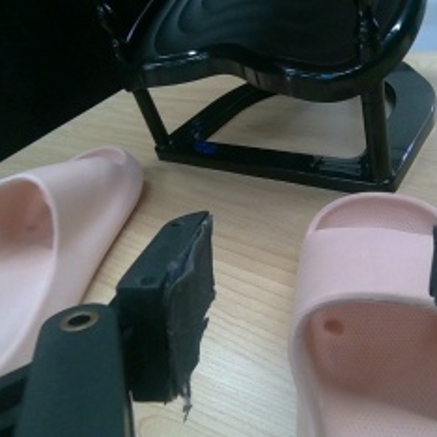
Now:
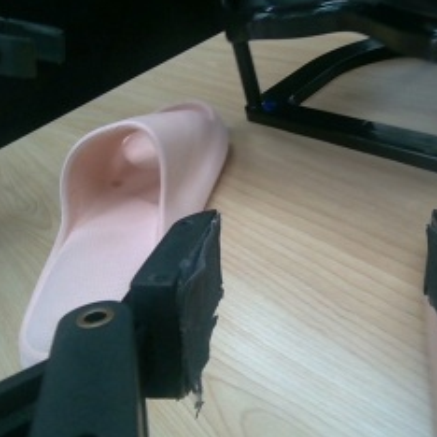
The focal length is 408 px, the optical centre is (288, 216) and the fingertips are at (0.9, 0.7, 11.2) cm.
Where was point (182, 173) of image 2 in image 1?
[82, 218]
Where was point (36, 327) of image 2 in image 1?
out of view
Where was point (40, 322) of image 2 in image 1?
out of view
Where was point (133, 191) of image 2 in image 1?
[41, 236]
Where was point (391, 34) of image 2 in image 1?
[257, 75]
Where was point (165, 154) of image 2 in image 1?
[57, 202]
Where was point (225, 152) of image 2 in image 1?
[138, 190]
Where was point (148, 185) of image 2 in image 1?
[47, 232]
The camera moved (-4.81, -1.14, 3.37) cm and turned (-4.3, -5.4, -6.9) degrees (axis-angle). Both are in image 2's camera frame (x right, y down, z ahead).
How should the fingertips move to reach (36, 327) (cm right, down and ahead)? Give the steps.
Match in image 1: out of view, so can't triangulate
Depth: about 23.6 cm
Right of the camera: about -14.8 cm
Down from the camera: about 6.5 cm
From the fingertips = (right, down, depth) - fingertips = (-14.8, 6.5, 23.6) - (0.9, 0.7, 11.2) = (-15.7, 5.8, 12.4) cm
Is that point where the fingertips would close? no
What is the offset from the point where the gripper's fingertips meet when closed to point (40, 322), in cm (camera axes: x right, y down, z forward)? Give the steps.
Match in image 1: out of view, so can't triangulate
Depth: about 23.8 cm
Right of the camera: about -14.7 cm
Down from the camera: about 6.3 cm
From the fingertips = (right, down, depth) - fingertips = (-14.7, 6.3, 23.8) - (0.9, 0.7, 11.2) = (-15.6, 5.6, 12.6) cm
Is that point where the fingertips would close? no
